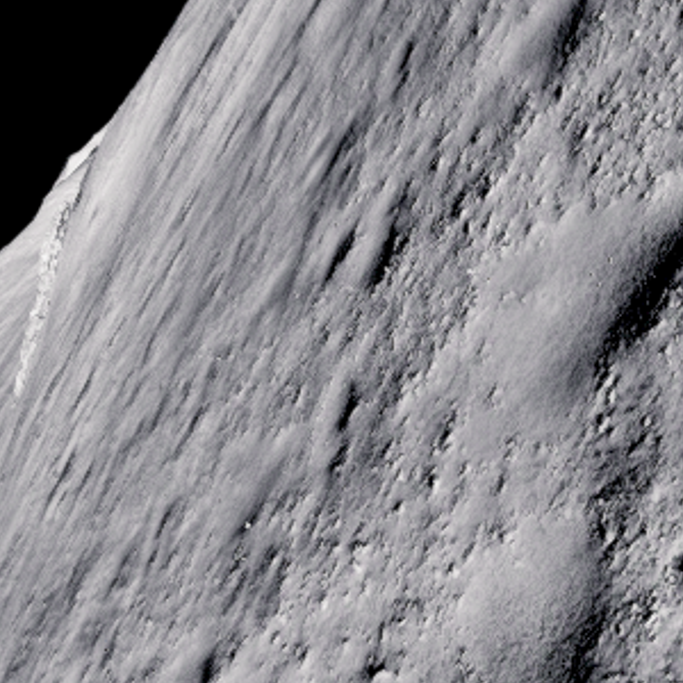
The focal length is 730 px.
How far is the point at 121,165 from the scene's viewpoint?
105 ft

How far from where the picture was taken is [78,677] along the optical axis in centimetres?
931

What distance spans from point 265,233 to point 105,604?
17.0 ft

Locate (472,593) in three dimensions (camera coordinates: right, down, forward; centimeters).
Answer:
(66, 125, 349)

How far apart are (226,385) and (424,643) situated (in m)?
5.44

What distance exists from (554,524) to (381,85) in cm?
616

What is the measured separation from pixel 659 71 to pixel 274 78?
11.2m

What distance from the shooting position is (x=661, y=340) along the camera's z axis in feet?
10.0

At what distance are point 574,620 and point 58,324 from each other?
32.0m

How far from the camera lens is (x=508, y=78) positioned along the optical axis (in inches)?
215

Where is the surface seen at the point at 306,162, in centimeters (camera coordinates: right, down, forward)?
(-39, -226, 960)

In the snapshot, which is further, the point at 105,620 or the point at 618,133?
the point at 105,620

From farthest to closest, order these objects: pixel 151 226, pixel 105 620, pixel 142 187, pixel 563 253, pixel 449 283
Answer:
pixel 142 187 → pixel 151 226 → pixel 105 620 → pixel 449 283 → pixel 563 253

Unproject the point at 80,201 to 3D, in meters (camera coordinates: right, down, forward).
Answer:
(-12.23, -6.58, 37.44)

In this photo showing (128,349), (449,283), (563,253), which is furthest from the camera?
(128,349)

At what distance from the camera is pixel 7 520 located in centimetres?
2255

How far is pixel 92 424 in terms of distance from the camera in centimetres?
1626

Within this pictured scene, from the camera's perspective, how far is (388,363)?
5.32 m

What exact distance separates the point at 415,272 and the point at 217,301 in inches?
225

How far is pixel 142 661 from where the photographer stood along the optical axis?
7475mm

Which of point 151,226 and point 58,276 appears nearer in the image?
point 151,226

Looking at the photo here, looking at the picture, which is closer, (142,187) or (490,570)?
(490,570)

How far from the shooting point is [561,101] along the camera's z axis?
465 centimetres
